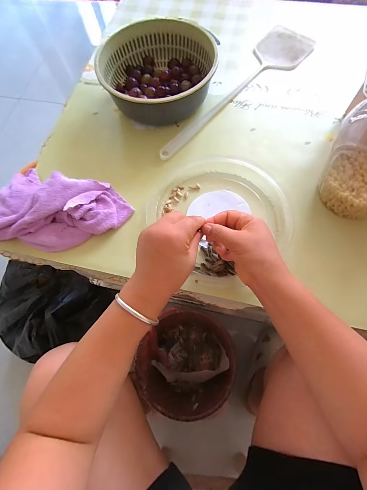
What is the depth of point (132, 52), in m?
0.44
